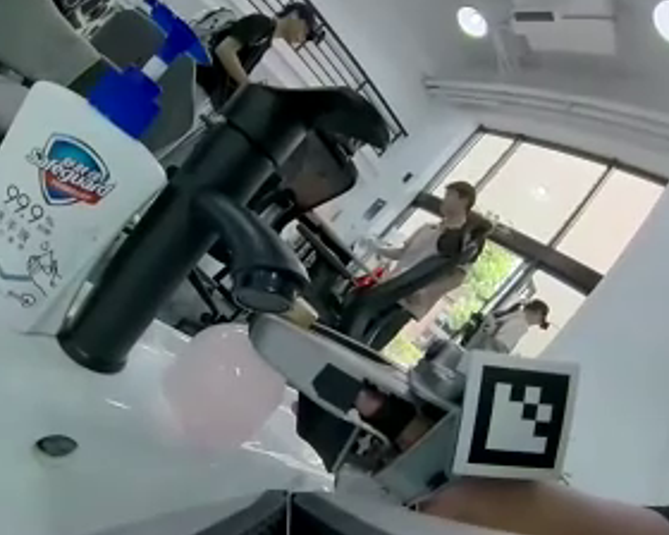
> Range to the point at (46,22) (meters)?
I'd say 0.44 m.
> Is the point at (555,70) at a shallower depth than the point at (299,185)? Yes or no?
no
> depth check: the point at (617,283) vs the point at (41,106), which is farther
The point at (617,283) is more distant.
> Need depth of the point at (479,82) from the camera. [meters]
About 5.72 m from the camera.
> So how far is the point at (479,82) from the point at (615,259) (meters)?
Around 3.64 m, point to point.
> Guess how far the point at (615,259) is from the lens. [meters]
I'd say 3.75 m.
